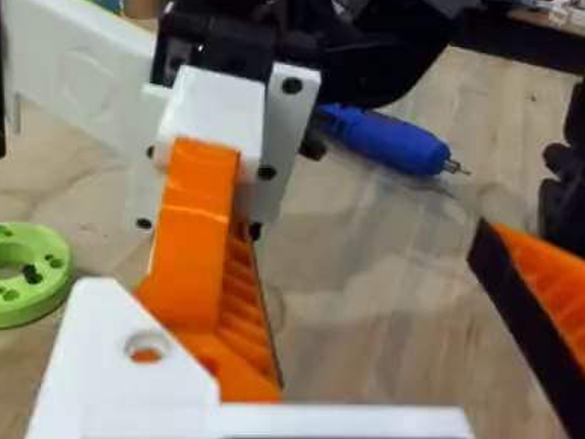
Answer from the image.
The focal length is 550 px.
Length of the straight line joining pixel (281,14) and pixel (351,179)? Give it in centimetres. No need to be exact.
27 centimetres
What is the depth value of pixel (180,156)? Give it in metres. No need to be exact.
0.15 metres
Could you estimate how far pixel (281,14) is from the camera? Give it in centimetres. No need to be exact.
28 centimetres
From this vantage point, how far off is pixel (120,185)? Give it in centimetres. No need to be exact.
46 centimetres
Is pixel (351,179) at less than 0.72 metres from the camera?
yes
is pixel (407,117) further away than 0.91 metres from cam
no
